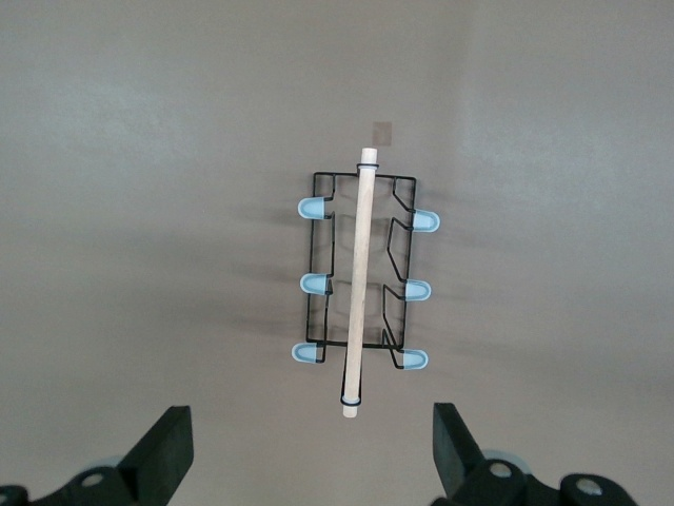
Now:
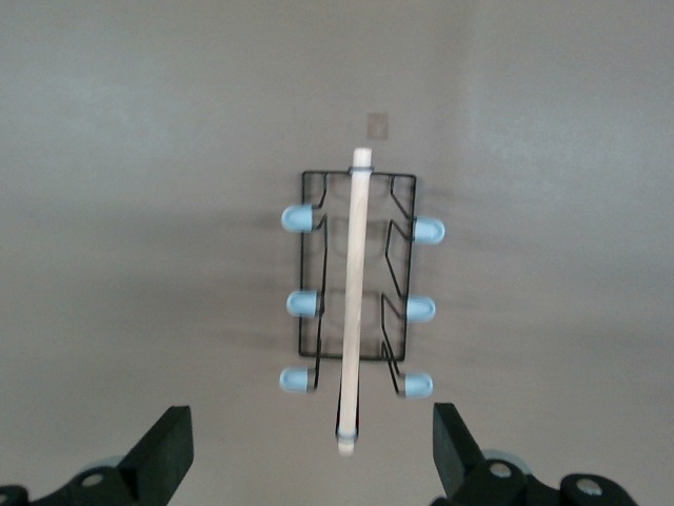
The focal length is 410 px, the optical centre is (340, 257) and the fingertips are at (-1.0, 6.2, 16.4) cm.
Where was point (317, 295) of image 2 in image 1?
[327, 277]
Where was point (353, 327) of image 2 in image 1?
[358, 302]
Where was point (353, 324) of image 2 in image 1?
[358, 300]
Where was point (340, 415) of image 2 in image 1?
[345, 384]
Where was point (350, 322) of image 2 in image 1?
[355, 298]
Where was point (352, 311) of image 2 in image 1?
[357, 289]
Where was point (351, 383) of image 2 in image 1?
[355, 352]
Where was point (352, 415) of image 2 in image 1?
[355, 384]
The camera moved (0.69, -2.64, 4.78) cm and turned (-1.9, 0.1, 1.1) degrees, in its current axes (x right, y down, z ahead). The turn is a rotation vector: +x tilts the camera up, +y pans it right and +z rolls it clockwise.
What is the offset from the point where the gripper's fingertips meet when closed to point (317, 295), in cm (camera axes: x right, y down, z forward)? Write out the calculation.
In image 1: (327, 277)
Lens distortion: small
With the camera's turn undone = (327, 277) rotated by (1.9, -0.1, -1.1) degrees = (327, 264)
Parallax in y = 264 - 295 = -31 px
Pixels from centre = 264 - 257 = 7 px
Depth = (focal length × move down - pixels from centre × move ahead) / parallax = (410 × (-2.64) - 7 × 4.78) / (-31) = (-1082.4 - 33.46) / (-31) = -1115.86 / (-31) = 36.0 cm
Right of the camera = (x - centre x) × depth / focal length = (317 - 340) × 36.0 / 410 = -2.0 cm
Down from the camera = (y - centre y) × depth / focal length = (295 - 257) × 36.0 / 410 = 3.3 cm
From the fingertips = (right, down, depth) - fingertips = (-2.0, 3.3, 36.0) - (-1.0, 6.2, 16.4) = (-1.0, -2.9, 19.6) cm
Between the fingers? no
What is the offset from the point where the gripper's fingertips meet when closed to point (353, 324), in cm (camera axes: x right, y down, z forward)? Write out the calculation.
In image 1: (358, 300)
Lens distortion: small
With the camera's turn undone = (358, 300) rotated by (1.9, -0.1, -1.1) degrees = (358, 286)
Parallax in y = 286 - 324 = -38 px
Pixels from centre = 286 - 257 = 29 px
Depth = (focal length × move down - pixels from centre × move ahead) / parallax = (410 × (-2.64) - 29 × 4.78) / (-38) = (-1082.4 - 138.62) / (-38) = -1221.02 / (-38) = 32.1 cm
Right of the camera = (x - centre x) × depth / focal length = (353 - 340) × 32.1 / 410 = 1.0 cm
Down from the camera = (y - centre y) × depth / focal length = (324 - 257) × 32.1 / 410 = 5.2 cm
From the fingertips = (right, down, depth) - fingertips = (1.0, 5.2, 32.1) - (-1.0, 6.2, 16.4) = (2.0, -1.0, 15.7) cm
Between the fingers? no
